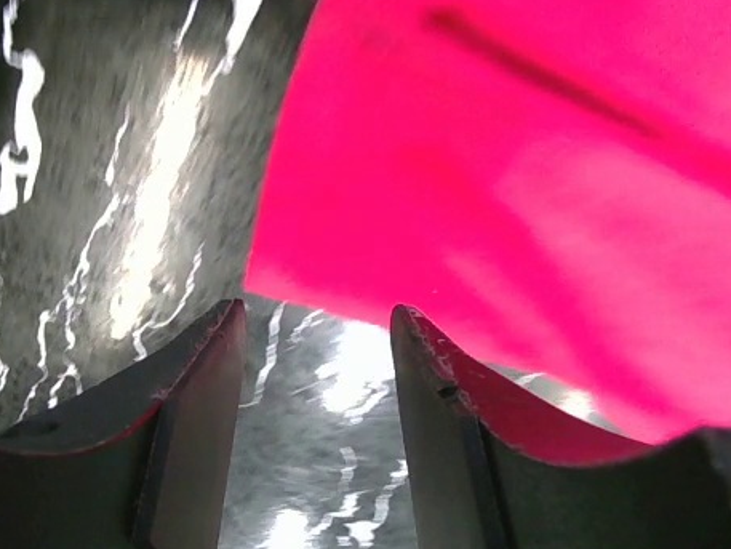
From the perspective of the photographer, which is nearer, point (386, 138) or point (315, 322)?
point (386, 138)

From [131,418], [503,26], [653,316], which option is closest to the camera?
[131,418]

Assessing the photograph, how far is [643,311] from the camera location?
0.202m

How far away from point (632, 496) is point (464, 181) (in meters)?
0.149

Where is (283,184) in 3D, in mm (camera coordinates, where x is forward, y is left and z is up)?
(195, 26, 28)

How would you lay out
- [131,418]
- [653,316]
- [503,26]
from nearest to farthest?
[131,418] → [503,26] → [653,316]

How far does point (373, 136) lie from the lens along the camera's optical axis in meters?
0.187

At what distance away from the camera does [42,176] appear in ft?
0.638

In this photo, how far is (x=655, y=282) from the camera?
199 mm

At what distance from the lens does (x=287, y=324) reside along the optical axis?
0.703 ft

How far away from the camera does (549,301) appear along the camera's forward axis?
0.657 feet

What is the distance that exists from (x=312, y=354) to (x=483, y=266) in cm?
6.7

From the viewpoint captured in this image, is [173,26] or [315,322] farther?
[315,322]

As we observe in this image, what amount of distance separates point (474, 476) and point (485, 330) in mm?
131

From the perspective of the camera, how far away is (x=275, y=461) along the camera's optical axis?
0.234m

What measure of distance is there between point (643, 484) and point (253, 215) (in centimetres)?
16.9

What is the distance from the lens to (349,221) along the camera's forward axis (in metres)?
0.196

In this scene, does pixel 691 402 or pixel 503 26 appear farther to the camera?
pixel 691 402

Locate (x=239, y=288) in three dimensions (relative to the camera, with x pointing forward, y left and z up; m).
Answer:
(0.209, 0.043, -0.005)

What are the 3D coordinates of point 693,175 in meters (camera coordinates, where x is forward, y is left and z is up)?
(0.187, -0.096, 0.029)

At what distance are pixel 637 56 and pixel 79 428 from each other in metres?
0.168

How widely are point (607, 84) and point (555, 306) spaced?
0.069 metres

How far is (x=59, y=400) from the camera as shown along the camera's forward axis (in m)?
0.225
